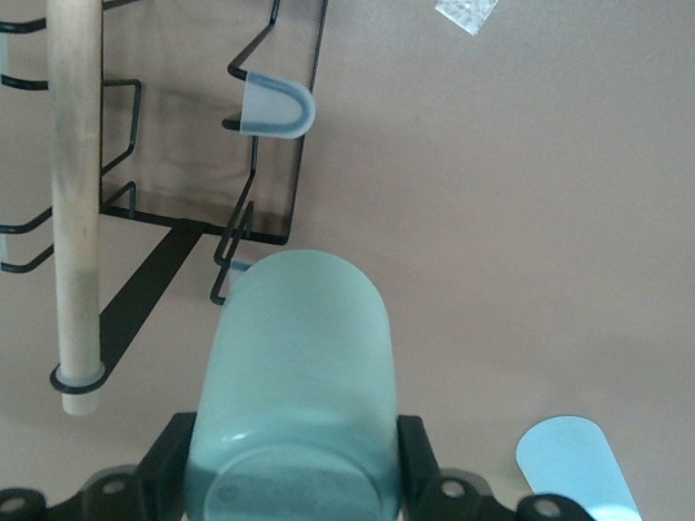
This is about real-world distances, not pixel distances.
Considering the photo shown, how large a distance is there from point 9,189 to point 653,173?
42.9 centimetres

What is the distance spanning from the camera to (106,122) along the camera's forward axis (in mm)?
309

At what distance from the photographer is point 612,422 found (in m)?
0.424

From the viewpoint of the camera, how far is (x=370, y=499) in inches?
5.06

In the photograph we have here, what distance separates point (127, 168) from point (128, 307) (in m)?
0.130

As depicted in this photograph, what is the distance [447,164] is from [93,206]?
22.9 cm

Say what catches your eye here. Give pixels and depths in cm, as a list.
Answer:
- pale green cup [295, 404]: 13.0 cm

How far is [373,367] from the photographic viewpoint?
0.513 feet

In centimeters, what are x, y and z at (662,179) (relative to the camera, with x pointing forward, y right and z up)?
(33.4, 20.9, 5.4)

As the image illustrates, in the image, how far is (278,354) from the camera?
148 mm

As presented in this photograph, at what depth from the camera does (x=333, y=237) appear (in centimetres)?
34.7

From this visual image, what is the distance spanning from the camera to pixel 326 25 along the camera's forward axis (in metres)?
0.290

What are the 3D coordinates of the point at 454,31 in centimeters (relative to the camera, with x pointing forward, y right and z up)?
(29.3, 6.2, 13.5)

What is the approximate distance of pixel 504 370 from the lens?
0.398 m

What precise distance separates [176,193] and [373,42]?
159mm

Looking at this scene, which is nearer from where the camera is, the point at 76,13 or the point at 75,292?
the point at 76,13

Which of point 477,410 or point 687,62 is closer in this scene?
point 687,62

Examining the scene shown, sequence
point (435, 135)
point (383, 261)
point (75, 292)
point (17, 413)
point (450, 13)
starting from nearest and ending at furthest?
point (75, 292), point (450, 13), point (435, 135), point (383, 261), point (17, 413)
